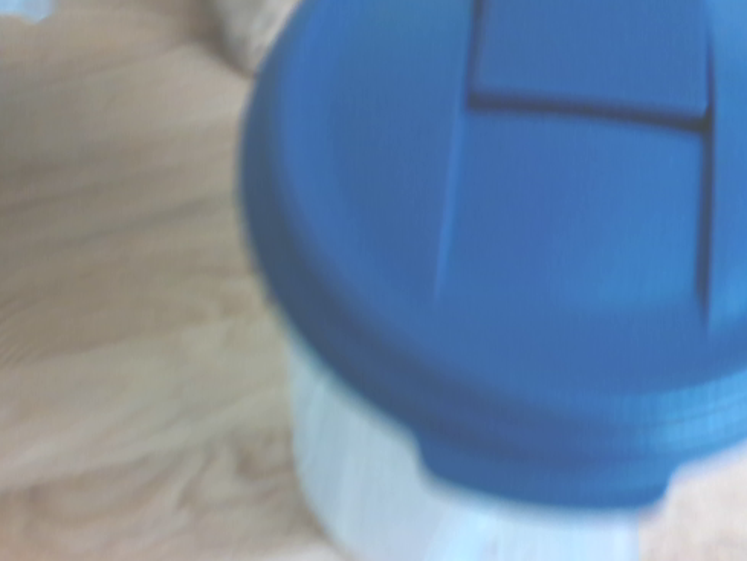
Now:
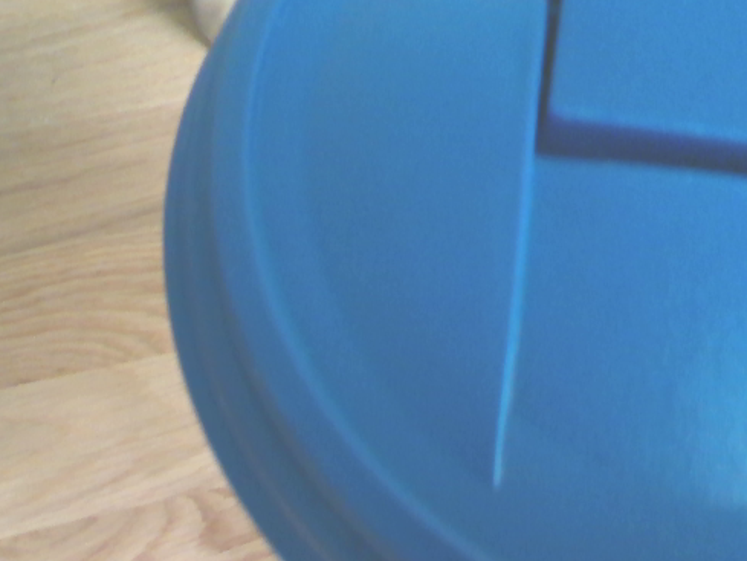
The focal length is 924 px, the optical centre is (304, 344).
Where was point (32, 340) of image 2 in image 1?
[95, 314]
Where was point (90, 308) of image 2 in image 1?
[142, 288]
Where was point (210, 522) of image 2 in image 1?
[242, 459]
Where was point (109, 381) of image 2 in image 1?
[158, 347]
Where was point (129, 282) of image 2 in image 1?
[173, 266]
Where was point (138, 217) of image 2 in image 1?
[180, 212]
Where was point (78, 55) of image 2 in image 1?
[129, 80]
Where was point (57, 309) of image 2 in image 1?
[114, 289]
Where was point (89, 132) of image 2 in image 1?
[139, 143]
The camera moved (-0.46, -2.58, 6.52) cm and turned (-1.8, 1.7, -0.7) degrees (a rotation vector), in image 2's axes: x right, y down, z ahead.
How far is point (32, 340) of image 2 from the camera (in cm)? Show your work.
In image 1: (95, 314)
Lens distortion: small
Corrected for the turn = (95, 314) rotated by (1.8, -1.7, 0.7) degrees = (66, 282)
Parallax in y = 282 - 340 = -58 px
Pixels from centre = 282 - 344 = -62 px
Depth = (focal length * move down - pixels from centre * move ahead) / parallax = (924 * (-2.58) - (-62) * 6.52) / (-58) = (-2383.92 - (-404.24)) / (-58) = -1979.68 / (-58) = 34.1 cm
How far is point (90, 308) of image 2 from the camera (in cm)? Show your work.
In image 1: (142, 288)
Lens distortion: small
Corrected for the turn = (142, 288) rotated by (1.8, -1.7, 0.7) degrees = (114, 256)
Parallax in y = 256 - 308 = -52 px
Pixels from centre = 256 - 344 = -88 px
Depth = (focal length * move down - pixels from centre * move ahead) / parallax = (924 * (-2.58) - (-88) * 6.52) / (-52) = (-2383.92 - (-573.76)) / (-52) = -1810.16 / (-52) = 34.8 cm
